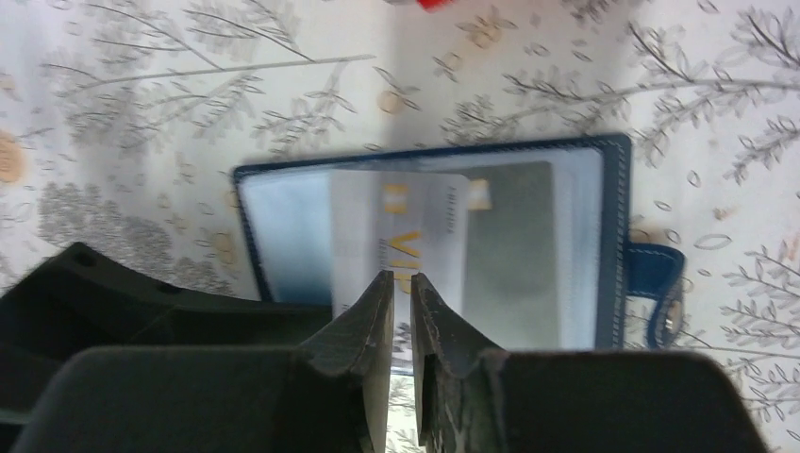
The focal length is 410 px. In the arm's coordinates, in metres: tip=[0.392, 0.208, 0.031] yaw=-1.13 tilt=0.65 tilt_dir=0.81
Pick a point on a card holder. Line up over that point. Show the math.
Card holder: pixel (609, 268)
Where the gripper would land: (412, 266)
Error right in the image: about 0.075 m
Error up in the image: about 0.001 m
Image right, in the arm's axes = (cos(yaw), sin(yaw)) = (cos(-1.13), sin(-1.13)) = (0.427, -0.904)
Image up, in the arm's axes = (-sin(yaw), cos(yaw)) = (0.904, 0.427)
Move = error right * image right + error up * image up = 0.075 * (0.427, -0.904) + 0.001 * (0.904, 0.427) = (0.033, -0.067) m
New position = tip + move = (0.392, 0.208) + (0.033, -0.067) = (0.425, 0.141) m
Length of the move = sqrt(0.033^2 + (-0.067)^2) = 0.075 m
Lined up before the move (within 0.02 m)? 0.075 >= 0.02, so no
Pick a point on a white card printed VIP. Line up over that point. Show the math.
White card printed VIP: pixel (398, 211)
Where the gripper would land: (412, 266)
Error right in the image: about -0.006 m
Error up in the image: about 0.022 m
Image right, in the arm's axes = (cos(yaw), sin(yaw)) = (cos(-1.13), sin(-1.13)) = (0.427, -0.904)
Image up, in the arm's axes = (-sin(yaw), cos(yaw)) = (0.904, 0.427)
Move = error right * image right + error up * image up = -0.006 * (0.427, -0.904) + 0.022 * (0.904, 0.427) = (0.017, 0.015) m
New position = tip + move = (0.392, 0.208) + (0.017, 0.015) = (0.409, 0.223) m
Length of the move = sqrt(0.017^2 + 0.015^2) = 0.023 m
Lined up before the move (within 0.02 m)? 0.023 >= 0.02, so no
